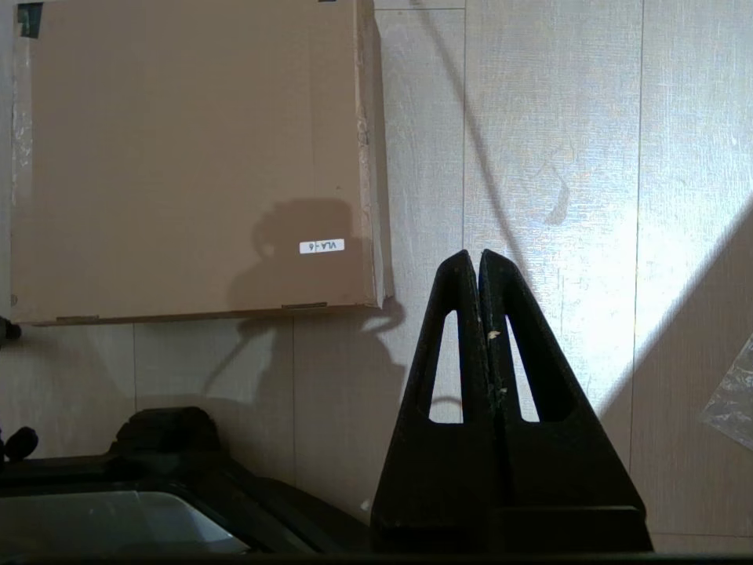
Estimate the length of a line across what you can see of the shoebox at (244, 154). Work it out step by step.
True span ≈ 34.0 cm
Opposite edges: (31, 163), (375, 150)
Span in the image = √((375 − 31)² + (163 − 150)²) = 344 px
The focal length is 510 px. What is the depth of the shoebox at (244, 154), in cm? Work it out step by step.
Depth = focal length × true span ÷ span in the image = 510 × 34.0 ÷ 344 = 50.4 cm
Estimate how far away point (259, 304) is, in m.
0.485
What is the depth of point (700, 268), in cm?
65.1
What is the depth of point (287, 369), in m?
0.649
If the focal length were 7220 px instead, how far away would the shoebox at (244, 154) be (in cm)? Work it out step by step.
Depth = focal length × true span ÷ span in the image = 7220 × 34.0 ÷ 344 = 713.6 cm
